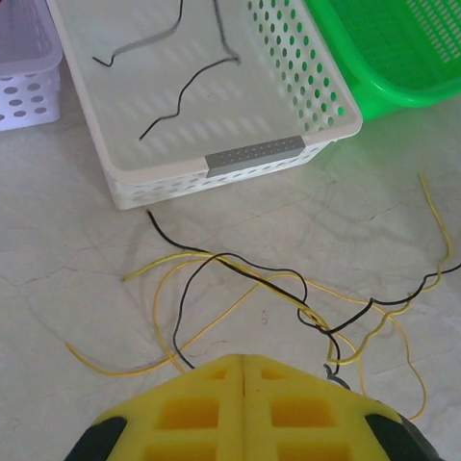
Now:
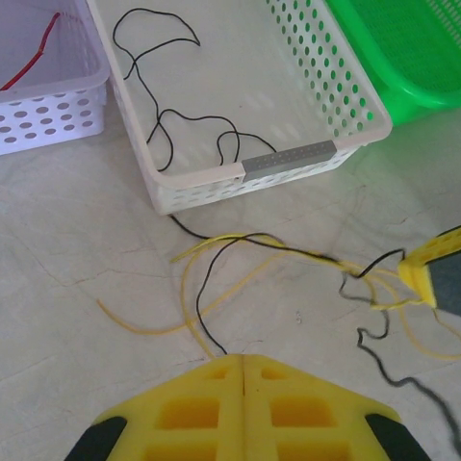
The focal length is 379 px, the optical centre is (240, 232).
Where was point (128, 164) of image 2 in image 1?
[86, 154]
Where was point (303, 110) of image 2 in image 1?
[274, 101]
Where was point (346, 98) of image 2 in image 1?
[317, 92]
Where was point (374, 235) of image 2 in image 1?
[343, 232]
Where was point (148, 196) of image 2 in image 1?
[108, 190]
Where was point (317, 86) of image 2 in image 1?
[288, 77]
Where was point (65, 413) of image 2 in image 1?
[14, 422]
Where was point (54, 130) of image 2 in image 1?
[2, 116]
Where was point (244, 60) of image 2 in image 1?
[214, 47]
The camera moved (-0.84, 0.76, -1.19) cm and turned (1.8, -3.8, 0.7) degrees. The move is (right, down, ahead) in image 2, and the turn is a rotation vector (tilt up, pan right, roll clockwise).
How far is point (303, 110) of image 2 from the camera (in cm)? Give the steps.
Same point in image 1: (274, 101)
Lens distortion: small
With the camera's turn undone = (274, 101) rotated by (-1.8, 3.8, -0.7) degrees = (298, 113)
Parallax in x = 298 - 303 = -5 px, too small to triangulate
Depth: about 40.0 cm
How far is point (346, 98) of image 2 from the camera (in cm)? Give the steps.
Same point in image 1: (317, 92)
Lens distortion: small
With the camera's turn undone = (317, 92) rotated by (-1.8, 3.8, -0.7) degrees = (341, 102)
Parallax in x = 341 - 346 = -5 px, too small to triangulate
Depth: about 35.7 cm
